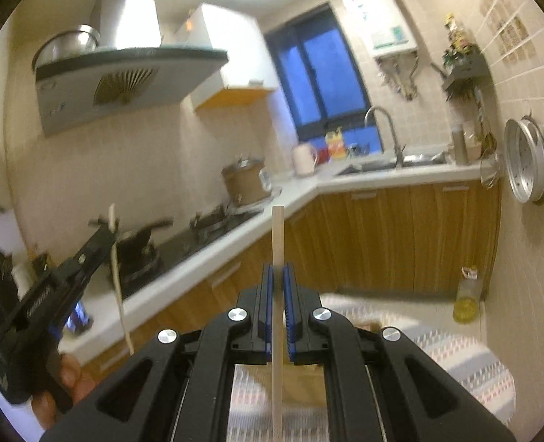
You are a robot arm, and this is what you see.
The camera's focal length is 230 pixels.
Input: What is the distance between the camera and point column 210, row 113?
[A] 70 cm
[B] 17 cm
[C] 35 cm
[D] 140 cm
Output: [D] 140 cm
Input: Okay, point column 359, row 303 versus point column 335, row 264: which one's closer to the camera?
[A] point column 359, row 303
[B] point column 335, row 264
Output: [A] point column 359, row 303
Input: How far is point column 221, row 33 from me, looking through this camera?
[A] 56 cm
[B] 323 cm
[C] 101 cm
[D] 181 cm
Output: [C] 101 cm
